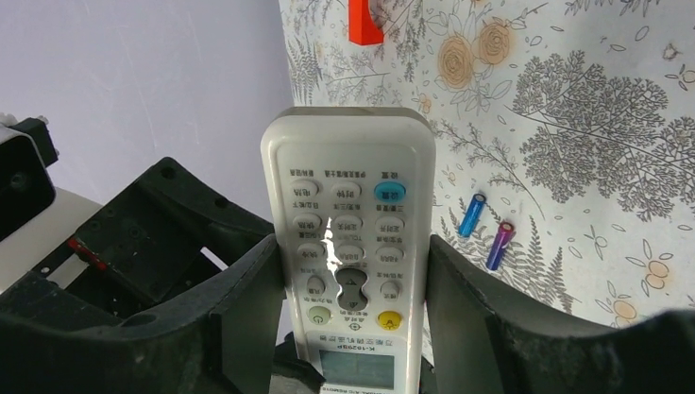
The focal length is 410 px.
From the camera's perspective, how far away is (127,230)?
0.660 ft

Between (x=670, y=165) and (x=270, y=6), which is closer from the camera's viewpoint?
(x=670, y=165)

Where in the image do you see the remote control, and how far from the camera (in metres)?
[349, 244], 0.126 metres

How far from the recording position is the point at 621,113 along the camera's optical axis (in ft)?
0.675

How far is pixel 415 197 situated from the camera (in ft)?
0.373

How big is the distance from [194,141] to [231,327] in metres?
0.662

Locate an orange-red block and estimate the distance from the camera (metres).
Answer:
(365, 3), 0.355 metres

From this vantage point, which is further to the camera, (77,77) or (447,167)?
(77,77)

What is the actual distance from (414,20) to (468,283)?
0.957 ft

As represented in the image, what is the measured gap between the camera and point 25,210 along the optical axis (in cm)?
18.9

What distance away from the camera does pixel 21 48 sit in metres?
0.555

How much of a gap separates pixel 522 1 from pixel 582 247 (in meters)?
0.154

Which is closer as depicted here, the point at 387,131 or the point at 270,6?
the point at 387,131

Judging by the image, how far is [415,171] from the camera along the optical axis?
0.358ft

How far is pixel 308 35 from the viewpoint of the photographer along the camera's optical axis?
530 mm

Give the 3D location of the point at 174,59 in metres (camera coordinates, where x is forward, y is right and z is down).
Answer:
(0.642, -0.272, -0.217)

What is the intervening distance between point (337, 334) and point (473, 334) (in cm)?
7.3

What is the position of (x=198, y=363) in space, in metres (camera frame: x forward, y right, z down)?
(0.069, -0.025, 0.028)

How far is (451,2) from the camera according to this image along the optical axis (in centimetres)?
29.0
